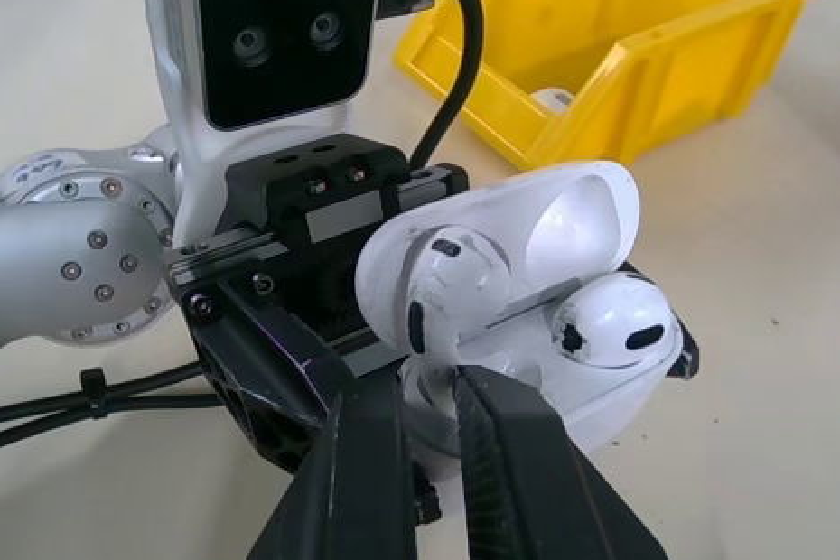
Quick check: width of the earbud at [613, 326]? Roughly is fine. 2 cm or so.
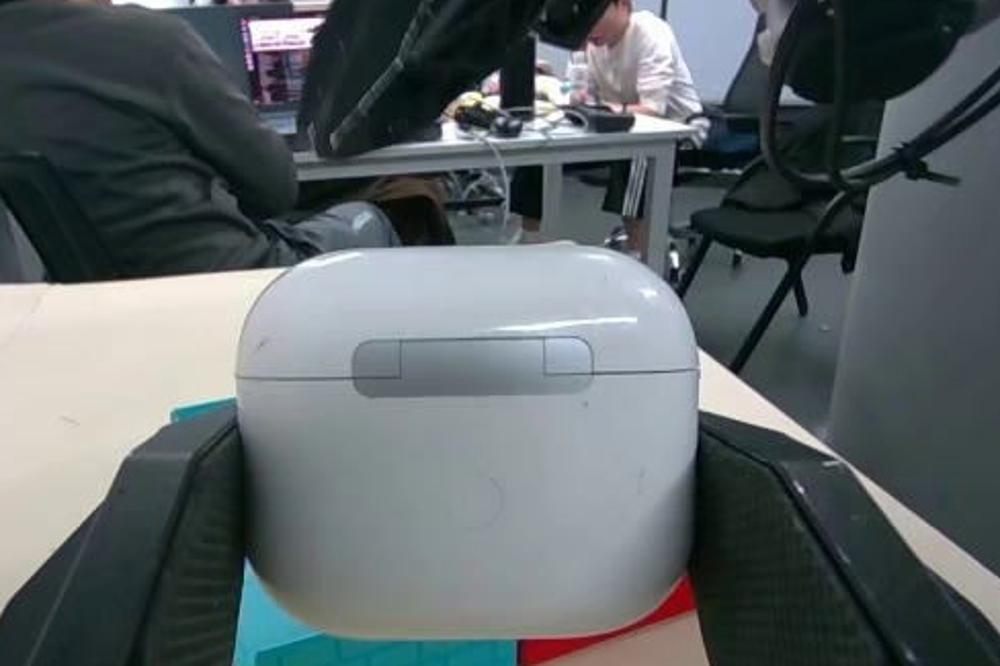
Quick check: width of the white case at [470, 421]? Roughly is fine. 5 cm or so.
